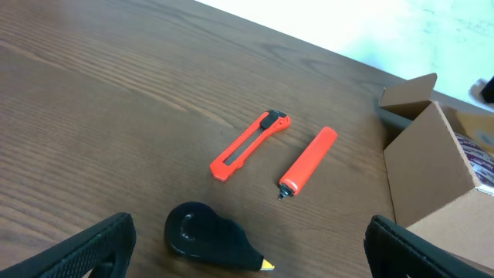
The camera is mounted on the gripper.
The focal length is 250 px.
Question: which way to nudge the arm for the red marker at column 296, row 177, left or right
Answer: Right.

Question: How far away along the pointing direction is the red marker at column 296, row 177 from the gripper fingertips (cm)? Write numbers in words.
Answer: Fourteen centimetres.

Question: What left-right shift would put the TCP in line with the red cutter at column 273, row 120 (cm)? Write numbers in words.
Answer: Right three centimetres.

